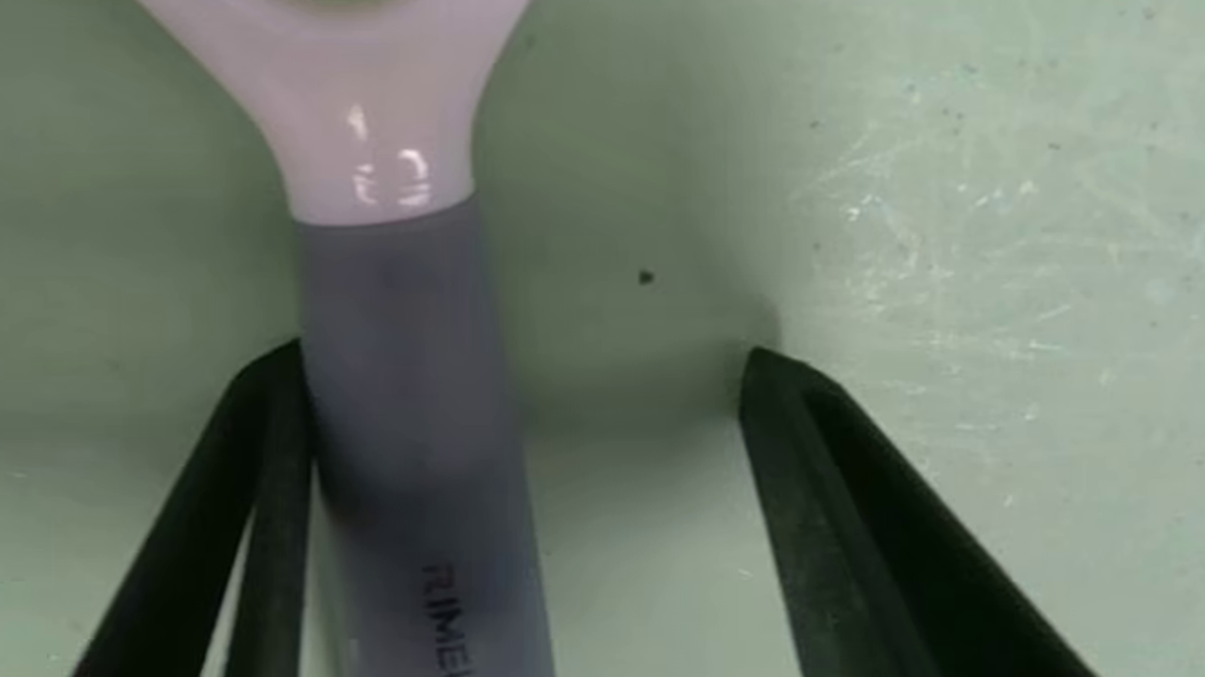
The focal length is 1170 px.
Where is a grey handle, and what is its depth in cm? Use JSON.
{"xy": [400, 317], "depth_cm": 10.5}
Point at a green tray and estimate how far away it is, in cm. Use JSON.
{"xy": [1040, 96], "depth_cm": 10.3}
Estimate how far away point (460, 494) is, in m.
0.119
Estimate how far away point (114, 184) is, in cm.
11.1
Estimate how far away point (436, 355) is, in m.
0.107
